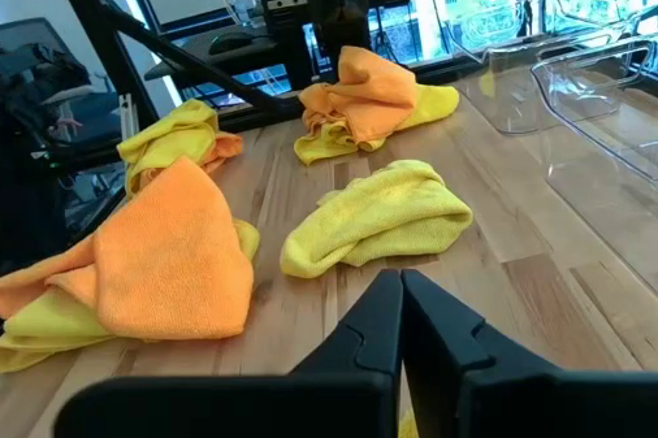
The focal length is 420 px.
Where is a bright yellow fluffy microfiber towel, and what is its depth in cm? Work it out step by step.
Position in the image: (395, 215)
Edge pixels: (291, 231), (457, 199)
Span in the image = √((457 - 291)² + (231 - 199)²) = 169 px
Real span ≈ 14.3 cm
Depth = focal length · real span / span in the image = 420 · 14.3 / 169 = 35.5 cm
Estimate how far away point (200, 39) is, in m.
1.325
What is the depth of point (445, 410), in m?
0.068
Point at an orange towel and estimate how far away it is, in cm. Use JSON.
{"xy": [157, 270], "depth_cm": 34.5}
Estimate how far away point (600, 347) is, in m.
0.256
